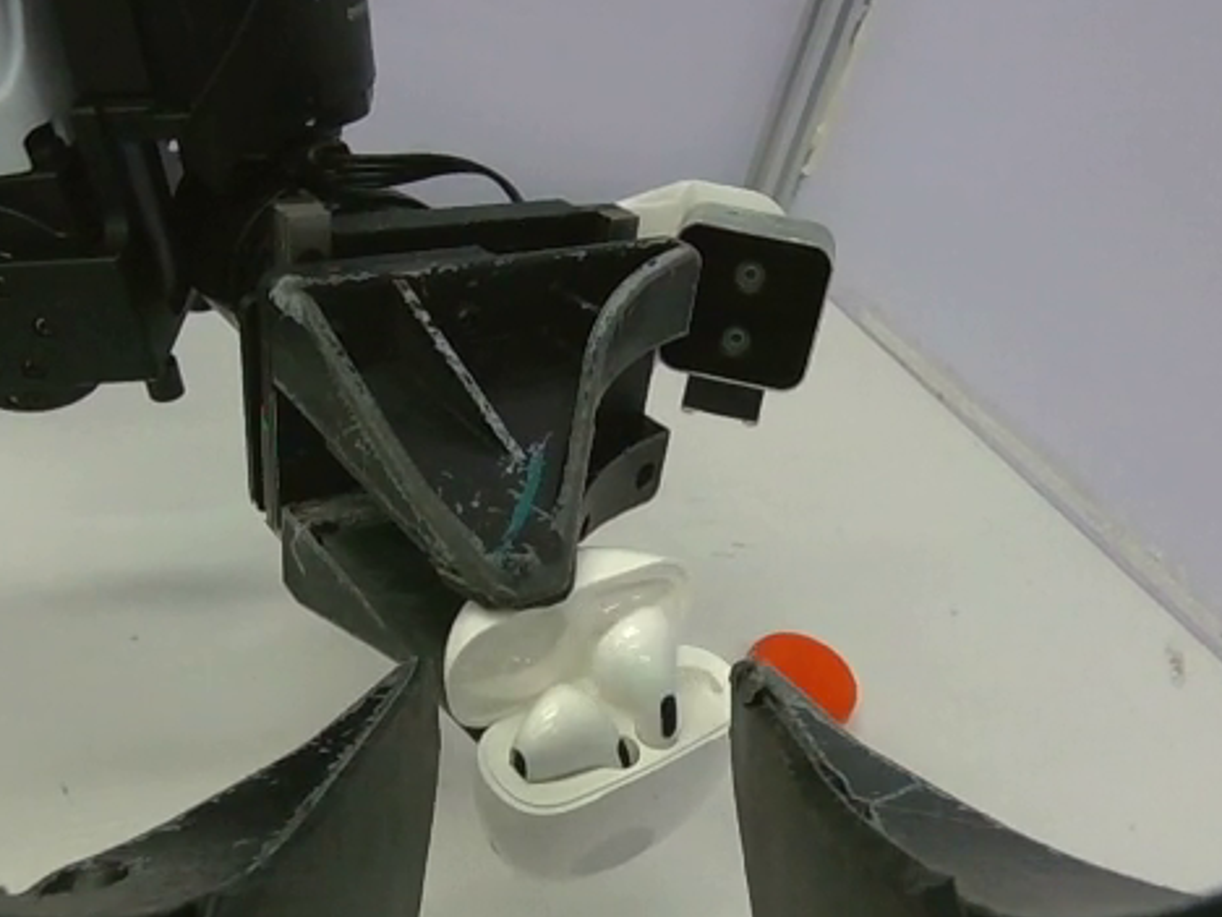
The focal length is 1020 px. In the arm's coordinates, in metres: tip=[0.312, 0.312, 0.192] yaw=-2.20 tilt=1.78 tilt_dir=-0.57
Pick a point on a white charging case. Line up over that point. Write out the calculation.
White charging case: pixel (583, 824)
Going straight down, the gripper lands at: (573, 709)
Offset right in the image ≈ 0.005 m
Offset up in the image ≈ -0.009 m
Image right, in the arm's axes = (cos(yaw), sin(yaw)) = (cos(-2.20), sin(-2.20)) = (-0.589, -0.808)
Image up, in the arm's axes = (-sin(yaw), cos(yaw)) = (0.808, -0.589)
Move = offset right * image right + offset up * image up = 0.005 * (-0.589, -0.808) + (-0.009) * (0.808, -0.589) = (-0.010, 0.001) m
New position = tip + move = (0.312, 0.312) + (-0.010, 0.001) = (0.302, 0.313) m
Length of the move = sqrt((-0.010)^2 + 0.001^2) = 0.010 m
Lined up to begin with (within 0.02 m)? 0.010 < 0.02, so yes
